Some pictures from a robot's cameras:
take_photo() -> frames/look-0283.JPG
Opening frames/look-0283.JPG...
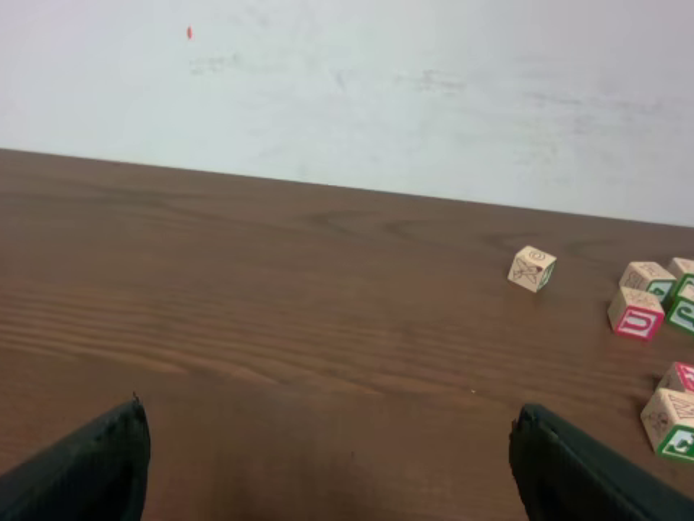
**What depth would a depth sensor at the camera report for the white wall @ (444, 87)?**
About 54.7 centimeters.

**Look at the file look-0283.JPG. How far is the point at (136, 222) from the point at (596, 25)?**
About 53.2 centimeters.

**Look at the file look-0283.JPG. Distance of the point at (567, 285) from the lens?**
About 47.2 centimeters.

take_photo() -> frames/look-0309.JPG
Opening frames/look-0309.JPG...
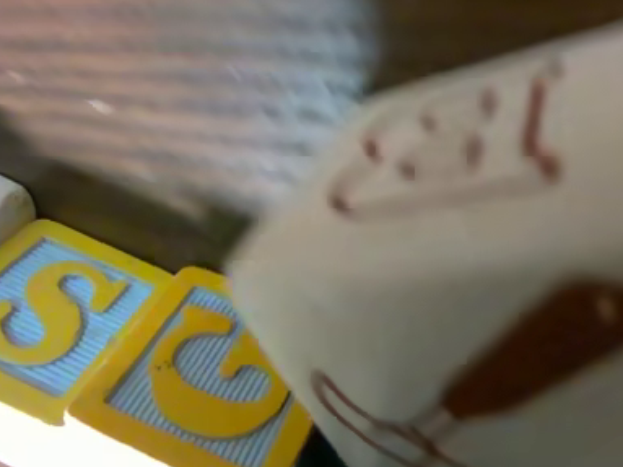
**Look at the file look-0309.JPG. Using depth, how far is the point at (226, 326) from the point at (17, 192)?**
About 4.2 centimeters.

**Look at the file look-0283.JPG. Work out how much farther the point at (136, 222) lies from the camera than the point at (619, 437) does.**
About 16.9 centimeters.

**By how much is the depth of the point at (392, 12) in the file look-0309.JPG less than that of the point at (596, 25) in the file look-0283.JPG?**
45.8 centimeters.

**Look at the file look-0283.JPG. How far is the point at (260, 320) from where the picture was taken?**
About 37.3 centimeters.

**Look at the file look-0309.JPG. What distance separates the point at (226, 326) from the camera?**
About 8.3 centimeters.

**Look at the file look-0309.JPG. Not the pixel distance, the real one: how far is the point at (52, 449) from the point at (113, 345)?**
About 1.7 centimeters.

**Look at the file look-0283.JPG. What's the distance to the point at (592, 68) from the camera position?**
About 53.0 centimeters.

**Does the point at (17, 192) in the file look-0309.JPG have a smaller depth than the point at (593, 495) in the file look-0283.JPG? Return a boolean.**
False

